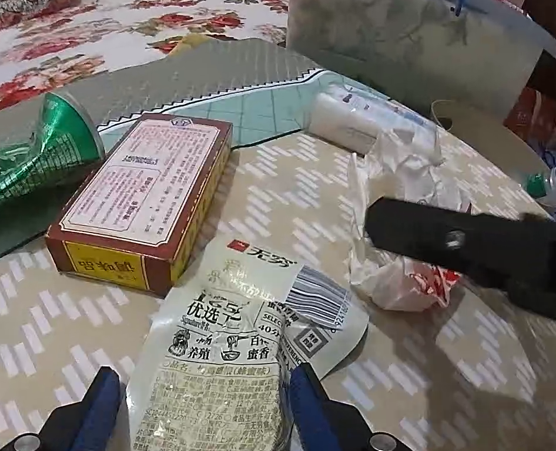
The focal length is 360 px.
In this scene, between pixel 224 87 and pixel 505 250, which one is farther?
pixel 224 87

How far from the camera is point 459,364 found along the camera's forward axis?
14.7 centimetres

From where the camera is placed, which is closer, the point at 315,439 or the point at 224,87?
the point at 315,439

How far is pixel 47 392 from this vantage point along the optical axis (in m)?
0.101

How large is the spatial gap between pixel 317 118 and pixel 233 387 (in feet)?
0.677

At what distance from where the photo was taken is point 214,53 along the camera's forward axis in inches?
16.11

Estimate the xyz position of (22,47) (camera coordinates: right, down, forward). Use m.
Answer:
(-0.584, -0.481, 0.651)

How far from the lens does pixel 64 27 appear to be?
765 mm

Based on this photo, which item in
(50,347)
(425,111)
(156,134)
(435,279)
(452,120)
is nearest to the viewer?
(50,347)

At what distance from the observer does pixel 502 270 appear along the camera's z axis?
79 mm

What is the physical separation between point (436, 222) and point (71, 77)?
1.905ft

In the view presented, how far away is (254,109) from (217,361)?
23.2 cm

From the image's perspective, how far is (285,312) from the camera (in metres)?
0.132

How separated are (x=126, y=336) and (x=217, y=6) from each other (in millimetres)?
1043

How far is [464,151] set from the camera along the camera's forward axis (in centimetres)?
31.9

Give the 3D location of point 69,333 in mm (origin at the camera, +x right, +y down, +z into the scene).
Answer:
(-81, 41, 121)

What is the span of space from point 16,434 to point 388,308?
0.527 feet

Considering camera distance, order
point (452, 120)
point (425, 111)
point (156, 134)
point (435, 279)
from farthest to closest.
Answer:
1. point (425, 111)
2. point (452, 120)
3. point (156, 134)
4. point (435, 279)

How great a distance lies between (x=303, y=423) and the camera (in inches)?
3.67

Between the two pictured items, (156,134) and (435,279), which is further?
(156,134)

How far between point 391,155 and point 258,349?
9.2 centimetres

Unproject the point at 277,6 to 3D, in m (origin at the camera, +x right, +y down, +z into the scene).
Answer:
(0.033, -0.681, 0.976)

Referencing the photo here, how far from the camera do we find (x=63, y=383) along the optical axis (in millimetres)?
105
